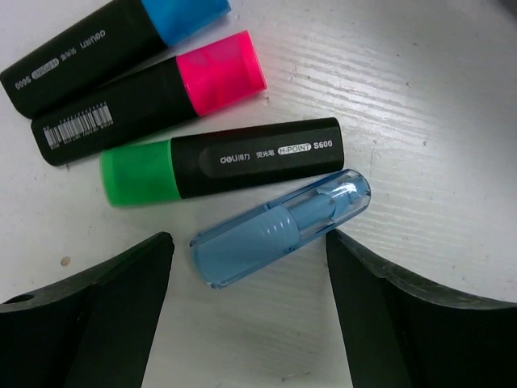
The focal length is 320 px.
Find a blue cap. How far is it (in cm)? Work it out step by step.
Location: (246, 242)
Edges: (197, 267), (366, 183)
Span in pixels = sqrt((366 - 197)**2 + (267 - 183)**2) = 189 px
Real span ~ 8.3 cm
Depth = focal length * real span / span in pixels = 320 * 8.3 / 189 = 14.1 cm
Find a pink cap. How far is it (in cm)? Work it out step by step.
Location: (221, 73)
Edges: (186, 87), (257, 60)
Span in pixels = sqrt((257 - 186)**2 + (87 - 60)**2) = 76 px
Real span ~ 3.1 cm
Depth = focal length * real span / span in pixels = 320 * 3.1 / 76 = 13.1 cm
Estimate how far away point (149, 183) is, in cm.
13.5
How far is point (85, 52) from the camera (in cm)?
13.3
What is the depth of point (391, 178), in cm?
14.7
